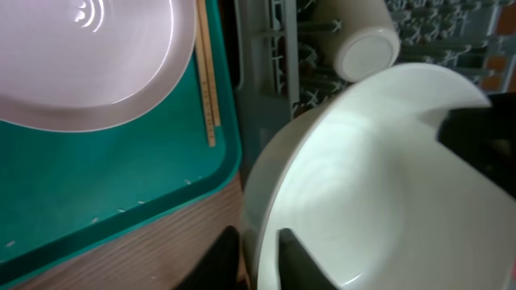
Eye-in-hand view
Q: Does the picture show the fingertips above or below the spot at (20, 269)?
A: The fingertips appear above the spot at (20, 269) in the picture.
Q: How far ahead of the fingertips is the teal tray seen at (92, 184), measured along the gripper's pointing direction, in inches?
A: Estimated 5.2 inches.
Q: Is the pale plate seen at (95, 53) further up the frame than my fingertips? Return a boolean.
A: True.
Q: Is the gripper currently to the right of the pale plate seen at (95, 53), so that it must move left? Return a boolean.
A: True
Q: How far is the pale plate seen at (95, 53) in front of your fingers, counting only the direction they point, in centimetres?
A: 15.1 centimetres along the approach axis.
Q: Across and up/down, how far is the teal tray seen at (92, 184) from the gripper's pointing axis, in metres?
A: The sideways and vertical offset from the gripper's axis to the teal tray seen at (92, 184) is 0.156 metres to the left and 0.067 metres down.
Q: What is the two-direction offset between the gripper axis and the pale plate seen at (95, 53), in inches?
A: You'd move 5.2 inches to the left and 1.9 inches up.
